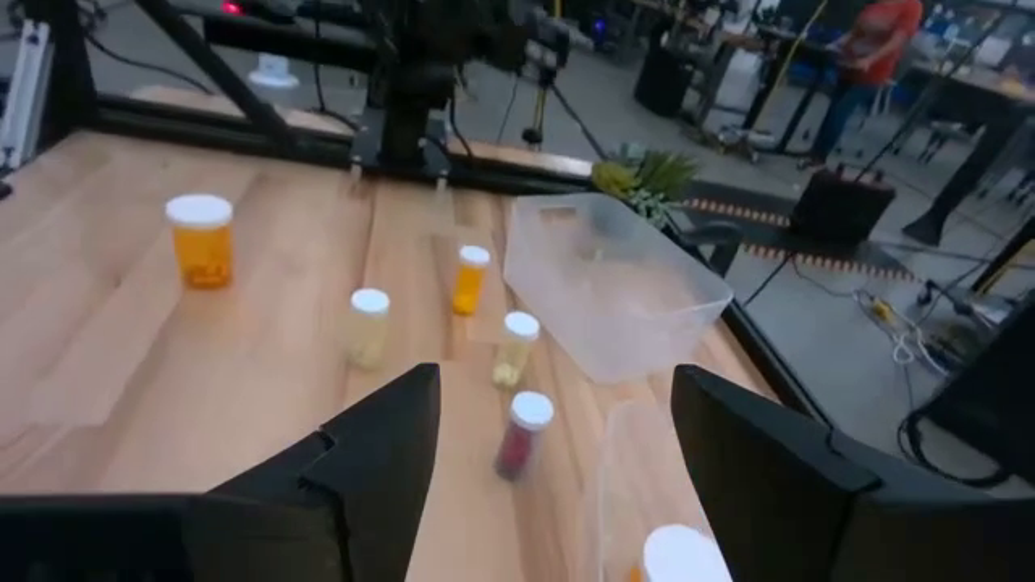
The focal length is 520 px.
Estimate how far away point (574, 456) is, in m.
0.377
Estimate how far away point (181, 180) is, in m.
0.547
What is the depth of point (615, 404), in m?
0.430
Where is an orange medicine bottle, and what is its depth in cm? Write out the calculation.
Location: (199, 212)
Edge pixels: (198, 194), (198, 286)
Size in pixels = 286 - 194 = 92 px
Actual size ≈ 7.3 cm
Depth = focal length × actual size / size in pixels = 520 × 7.3 / 92 = 41.3 cm
